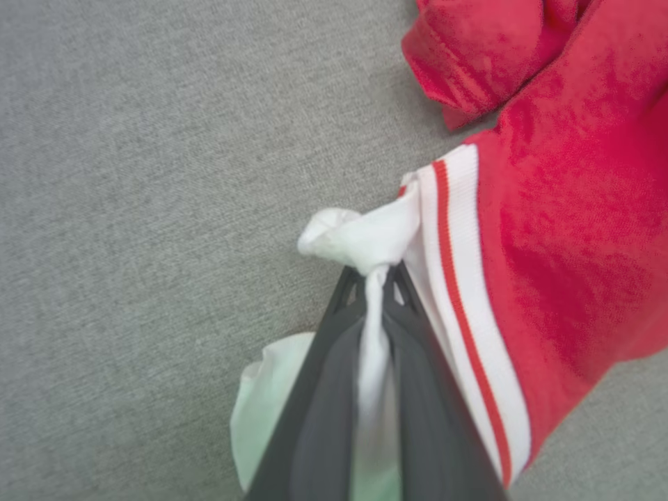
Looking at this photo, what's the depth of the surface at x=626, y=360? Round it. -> 0.11 metres
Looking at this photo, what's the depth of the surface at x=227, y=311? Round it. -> 0.12 metres
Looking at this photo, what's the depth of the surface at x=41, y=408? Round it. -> 0.12 metres
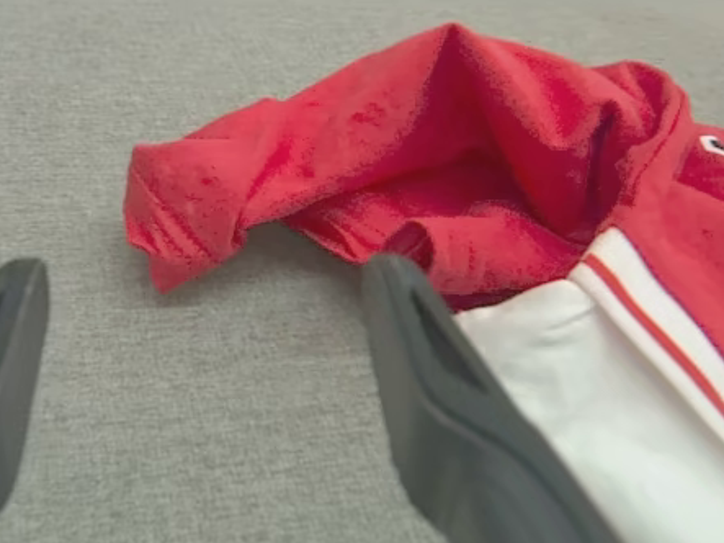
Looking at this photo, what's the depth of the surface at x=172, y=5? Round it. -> 0.36 metres
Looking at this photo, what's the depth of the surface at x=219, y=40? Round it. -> 0.34 metres
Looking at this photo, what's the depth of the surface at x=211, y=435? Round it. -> 0.19 metres
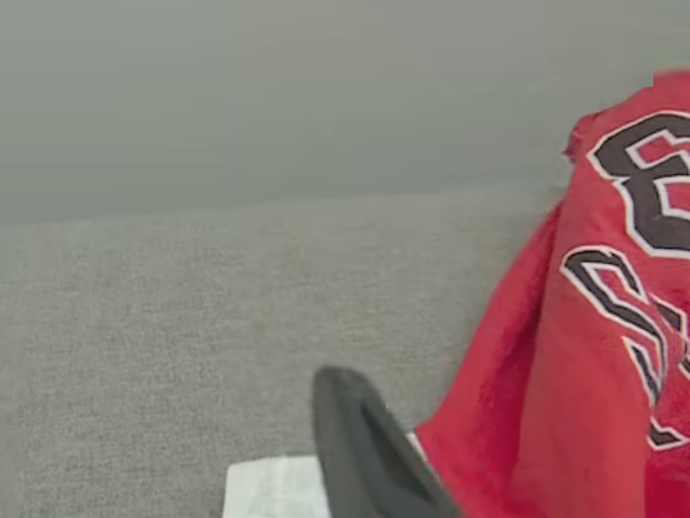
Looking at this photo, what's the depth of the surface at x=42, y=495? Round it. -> 0.25 metres
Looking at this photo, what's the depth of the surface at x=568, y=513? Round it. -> 0.23 metres
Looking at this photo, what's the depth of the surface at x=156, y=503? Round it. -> 0.25 metres
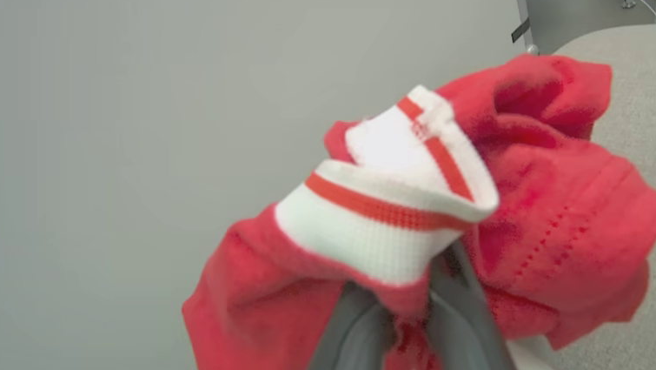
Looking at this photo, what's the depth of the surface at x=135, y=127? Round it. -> 0.45 metres
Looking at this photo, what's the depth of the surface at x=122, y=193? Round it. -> 0.46 metres
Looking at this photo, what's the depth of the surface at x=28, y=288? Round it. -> 0.44 metres
